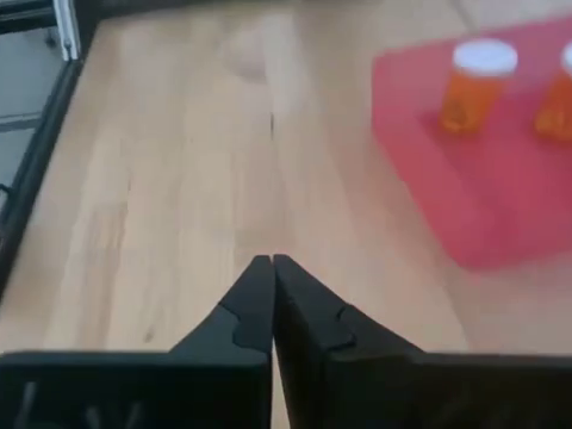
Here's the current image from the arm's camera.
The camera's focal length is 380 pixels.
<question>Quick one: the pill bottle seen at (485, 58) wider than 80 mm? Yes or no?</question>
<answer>no</answer>
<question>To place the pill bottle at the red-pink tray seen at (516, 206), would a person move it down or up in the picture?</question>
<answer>down</answer>
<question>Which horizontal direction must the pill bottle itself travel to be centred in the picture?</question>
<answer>left</answer>
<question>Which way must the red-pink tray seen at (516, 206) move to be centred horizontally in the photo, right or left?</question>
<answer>left</answer>
